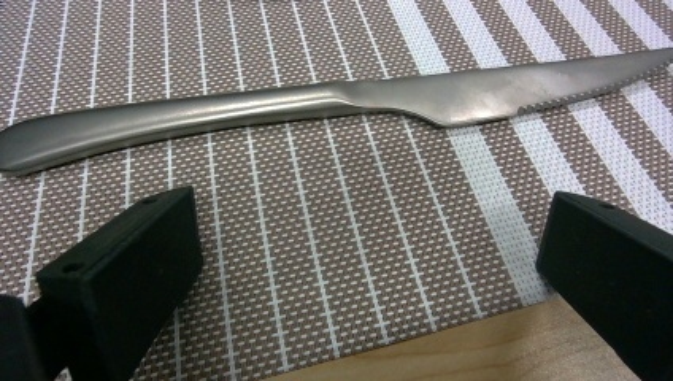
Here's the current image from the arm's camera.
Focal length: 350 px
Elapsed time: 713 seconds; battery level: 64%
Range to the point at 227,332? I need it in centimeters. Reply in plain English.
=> 8.7 centimetres.
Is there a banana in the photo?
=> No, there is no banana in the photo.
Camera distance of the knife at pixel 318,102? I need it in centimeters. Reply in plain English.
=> It's roughly 11.2 centimetres from the lens.
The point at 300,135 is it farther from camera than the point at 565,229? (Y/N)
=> Y
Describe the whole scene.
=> A metal knife with a partly serrated blade lies on a brown and white striped woven mat. Dark gripper fingers show at the lower left and right, and a wooden surface is visible along the bottom edge.
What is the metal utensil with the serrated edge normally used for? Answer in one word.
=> Cutting
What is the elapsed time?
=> The elapsed time is 713 seconds.
